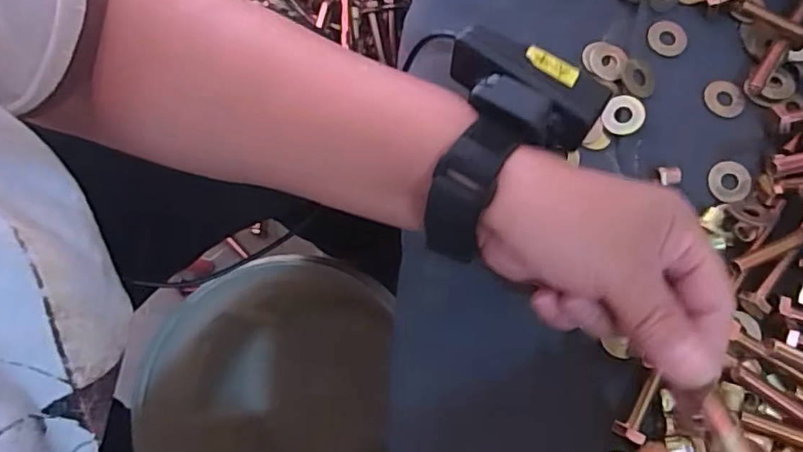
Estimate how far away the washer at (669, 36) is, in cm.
36.1
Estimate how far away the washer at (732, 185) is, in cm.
33.9
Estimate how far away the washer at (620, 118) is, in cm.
34.1
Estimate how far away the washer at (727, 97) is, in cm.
34.9
